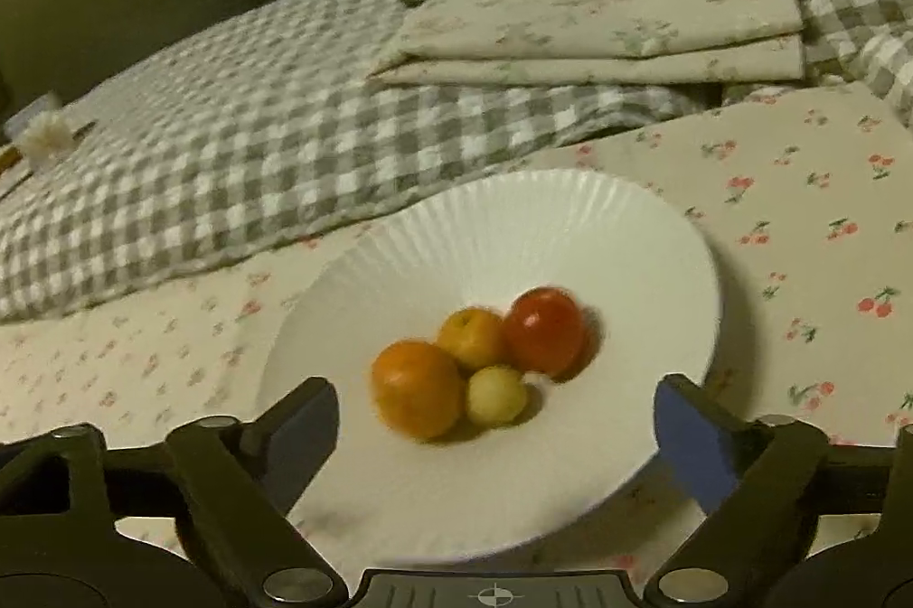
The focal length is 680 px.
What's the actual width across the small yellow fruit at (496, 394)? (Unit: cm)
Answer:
2.8 centimeters
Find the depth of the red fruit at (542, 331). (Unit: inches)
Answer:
10.9 inches
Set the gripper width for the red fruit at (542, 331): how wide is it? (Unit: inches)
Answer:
1.6 inches
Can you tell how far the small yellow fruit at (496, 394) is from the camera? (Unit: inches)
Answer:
10.8 inches
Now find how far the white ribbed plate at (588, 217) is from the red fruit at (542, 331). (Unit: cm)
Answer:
7.4 centimeters
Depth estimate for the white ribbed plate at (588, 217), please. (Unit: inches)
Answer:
12.9 inches
